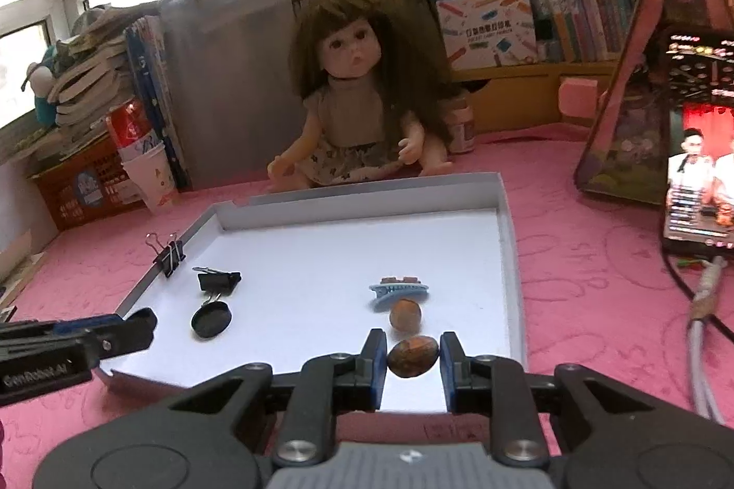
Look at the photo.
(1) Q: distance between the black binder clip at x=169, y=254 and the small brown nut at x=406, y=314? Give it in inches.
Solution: 9
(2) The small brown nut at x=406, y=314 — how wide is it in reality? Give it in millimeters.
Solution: 19
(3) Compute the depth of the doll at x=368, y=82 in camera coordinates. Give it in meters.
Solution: 0.40
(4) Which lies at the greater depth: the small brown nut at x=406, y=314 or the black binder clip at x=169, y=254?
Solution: black binder clip
